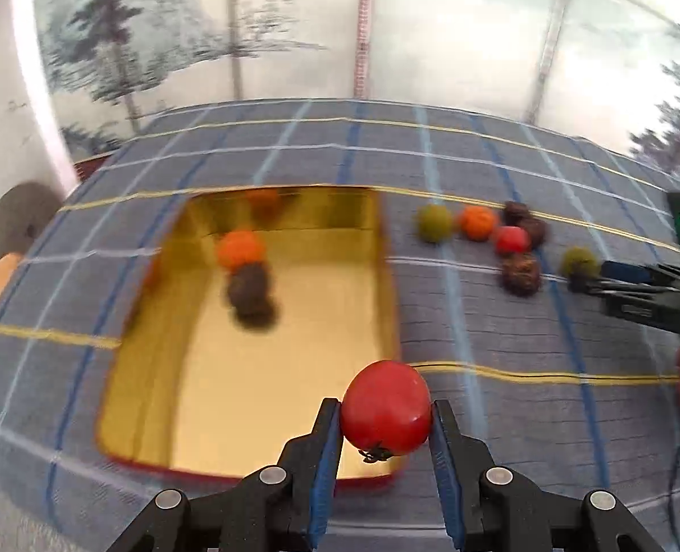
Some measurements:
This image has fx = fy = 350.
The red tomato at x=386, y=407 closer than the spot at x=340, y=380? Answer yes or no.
Yes
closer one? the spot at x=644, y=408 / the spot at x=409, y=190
The spot at x=644, y=408
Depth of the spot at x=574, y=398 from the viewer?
0.205 meters
